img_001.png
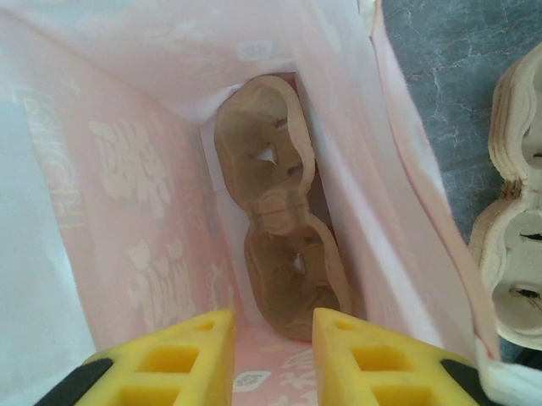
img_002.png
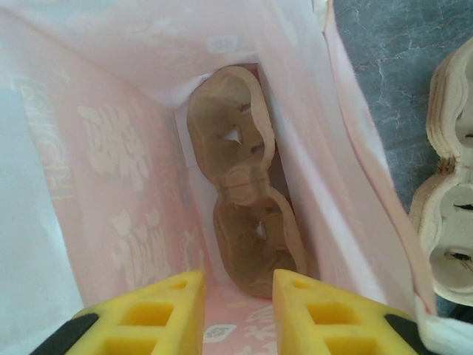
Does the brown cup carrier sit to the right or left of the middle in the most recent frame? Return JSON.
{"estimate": "right"}
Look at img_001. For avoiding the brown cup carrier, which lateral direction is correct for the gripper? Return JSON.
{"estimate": "left"}
